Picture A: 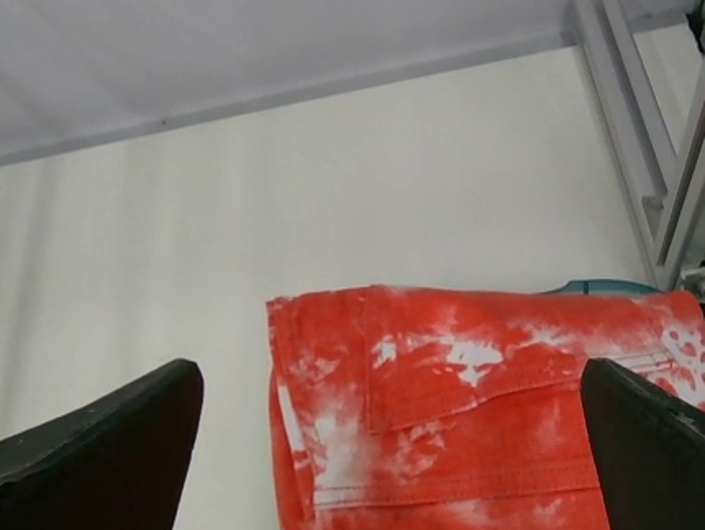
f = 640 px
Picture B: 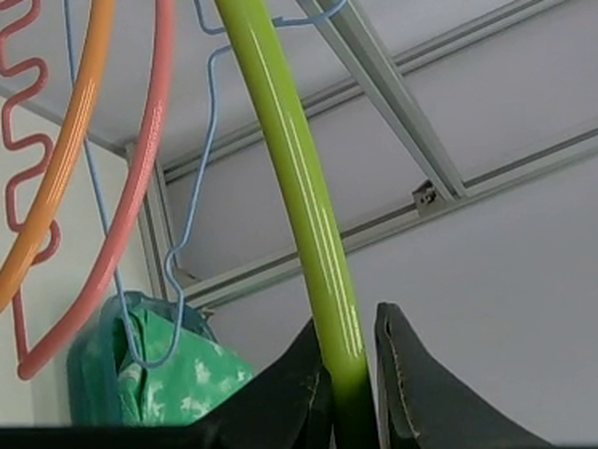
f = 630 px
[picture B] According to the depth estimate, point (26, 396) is 70.0 cm from the camera.
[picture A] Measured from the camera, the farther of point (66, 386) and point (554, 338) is point (66, 386).
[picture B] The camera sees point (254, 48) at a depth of 9.8 cm.
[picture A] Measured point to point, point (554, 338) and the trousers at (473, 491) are 8.3 cm apart.
